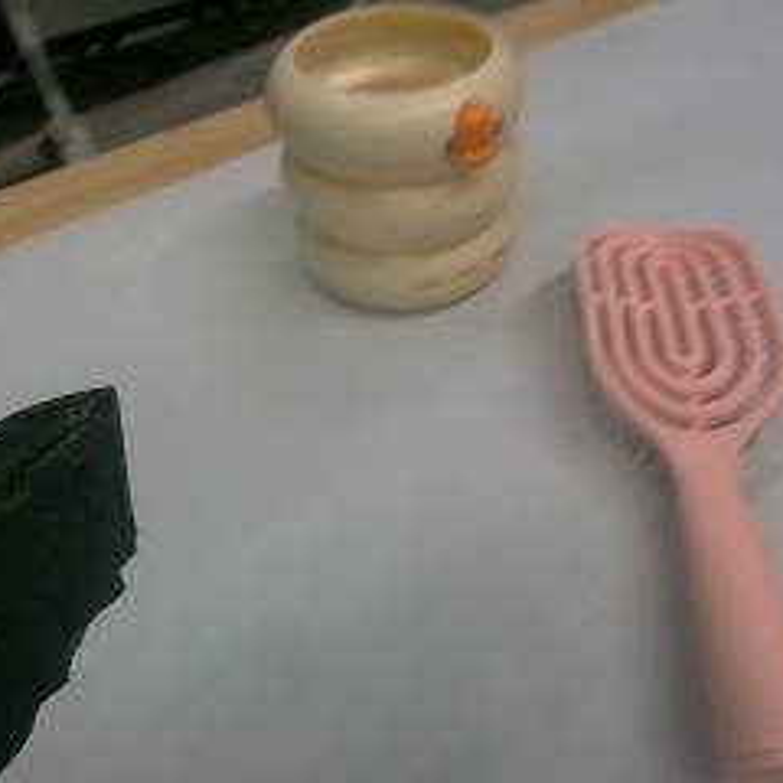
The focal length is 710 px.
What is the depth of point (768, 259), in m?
0.33
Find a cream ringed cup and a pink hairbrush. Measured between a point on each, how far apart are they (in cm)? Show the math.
Cream ringed cup: at (399, 154), depth ≈ 25.6 cm
Pink hairbrush: at (699, 425), depth ≈ 23.9 cm
Offset in the image plane ≈ 14.1 cm
Depth offset = 25.6 - 23.9 = 1.7 cm
Total distance = sqrt(offset in the image plane^2 + depth offset^2) = sqrt(14.1^2 + 1.7^2) = 14.2 cm
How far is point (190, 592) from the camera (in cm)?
23.7
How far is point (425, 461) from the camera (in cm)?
26.6
